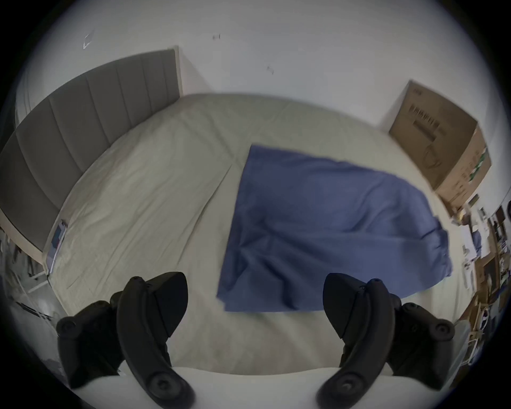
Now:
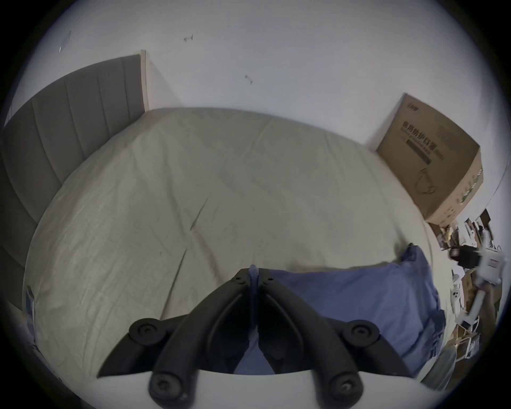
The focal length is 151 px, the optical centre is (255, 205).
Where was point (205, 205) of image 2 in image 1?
[245, 146]
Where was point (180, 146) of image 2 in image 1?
[220, 116]
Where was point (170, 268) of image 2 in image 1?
[221, 177]
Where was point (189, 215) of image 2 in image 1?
[234, 151]
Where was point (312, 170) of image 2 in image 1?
[324, 134]
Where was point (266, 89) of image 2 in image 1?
[286, 77]
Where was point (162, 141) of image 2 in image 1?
[203, 114]
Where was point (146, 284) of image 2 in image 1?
[200, 187]
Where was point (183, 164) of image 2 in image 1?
[225, 126]
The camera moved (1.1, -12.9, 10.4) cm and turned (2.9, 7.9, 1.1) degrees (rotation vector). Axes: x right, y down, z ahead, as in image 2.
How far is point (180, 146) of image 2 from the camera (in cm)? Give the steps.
Match in image 1: (220, 116)
Lens distortion: too large to triangulate
Estimated depth ~ 37.9 cm
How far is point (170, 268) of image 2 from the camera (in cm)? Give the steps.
Match in image 1: (221, 177)
Lens distortion: too large to triangulate
Estimated depth ~ 18.3 cm
